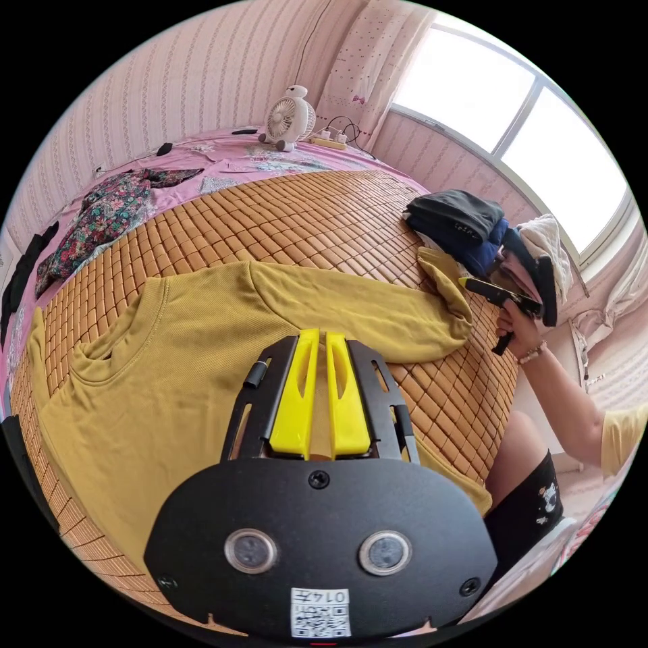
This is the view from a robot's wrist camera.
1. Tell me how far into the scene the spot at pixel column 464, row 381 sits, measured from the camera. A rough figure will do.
Roughly 26 centimetres
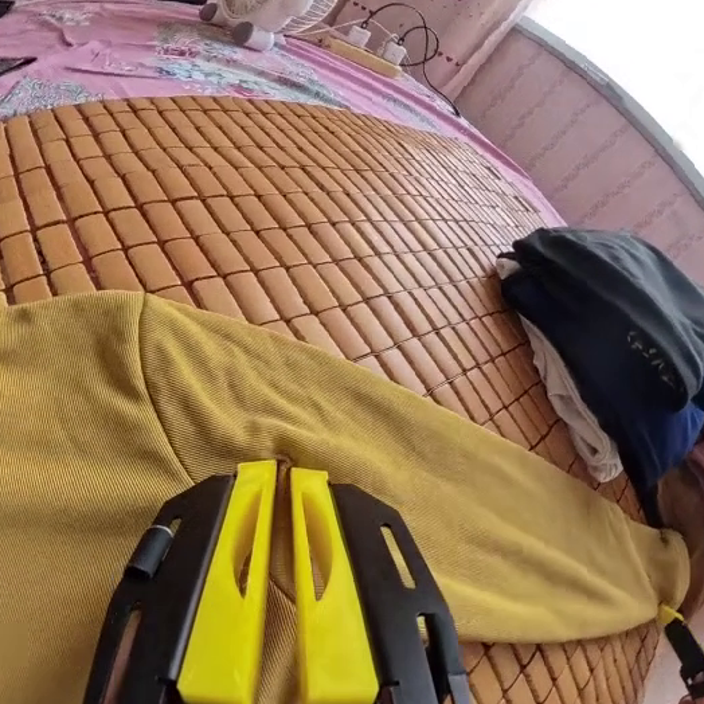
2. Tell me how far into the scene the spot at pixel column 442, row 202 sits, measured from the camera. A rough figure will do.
Roughly 44 centimetres
